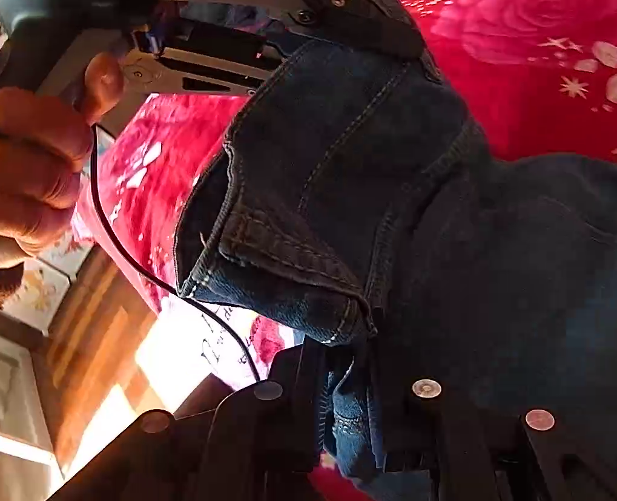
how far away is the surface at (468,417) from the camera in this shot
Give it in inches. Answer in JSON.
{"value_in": 2.6}
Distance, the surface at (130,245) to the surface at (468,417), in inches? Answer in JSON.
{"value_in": 18.8}
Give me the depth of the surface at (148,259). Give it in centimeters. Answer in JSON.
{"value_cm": 41.6}
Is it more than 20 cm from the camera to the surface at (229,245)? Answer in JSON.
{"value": false}
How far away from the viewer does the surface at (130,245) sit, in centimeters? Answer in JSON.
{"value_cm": 45.8}
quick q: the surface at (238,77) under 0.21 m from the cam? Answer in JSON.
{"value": true}
